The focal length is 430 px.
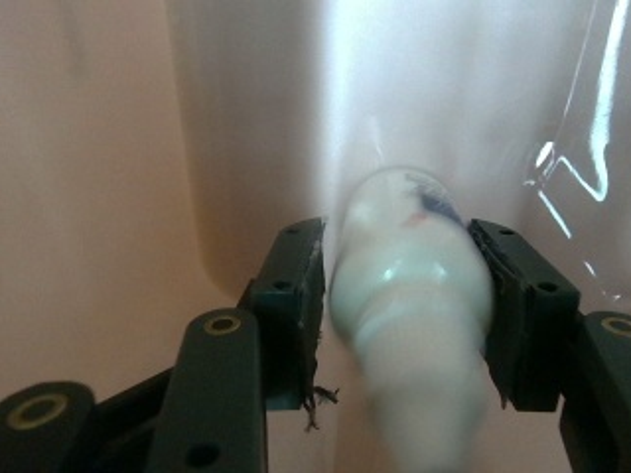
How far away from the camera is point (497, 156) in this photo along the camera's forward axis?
0.111 metres

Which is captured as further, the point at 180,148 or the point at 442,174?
the point at 180,148

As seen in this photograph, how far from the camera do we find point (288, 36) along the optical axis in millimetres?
105

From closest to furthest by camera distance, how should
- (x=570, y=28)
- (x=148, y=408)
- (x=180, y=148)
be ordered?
(x=148, y=408) → (x=570, y=28) → (x=180, y=148)

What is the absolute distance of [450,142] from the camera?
4.06 inches

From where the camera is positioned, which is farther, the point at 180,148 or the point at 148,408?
the point at 180,148

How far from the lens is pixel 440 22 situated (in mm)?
98

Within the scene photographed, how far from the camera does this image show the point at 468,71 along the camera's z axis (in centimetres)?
10.2

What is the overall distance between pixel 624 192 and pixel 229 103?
10.9 centimetres

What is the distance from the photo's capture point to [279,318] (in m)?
0.075

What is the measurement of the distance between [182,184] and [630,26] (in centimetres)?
12.0

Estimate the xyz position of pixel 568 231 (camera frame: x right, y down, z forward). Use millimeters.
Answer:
(73, -1, 117)

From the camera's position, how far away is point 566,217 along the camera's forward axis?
0.115 metres

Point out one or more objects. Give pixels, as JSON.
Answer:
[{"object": "clear plastic sheet", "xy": [626, 148]}]

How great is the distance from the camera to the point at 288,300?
0.245 feet

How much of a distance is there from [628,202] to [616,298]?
0.033 m

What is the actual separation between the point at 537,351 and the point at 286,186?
0.071m

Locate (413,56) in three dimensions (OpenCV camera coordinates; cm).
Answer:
(2.4, -4.4, 10.2)
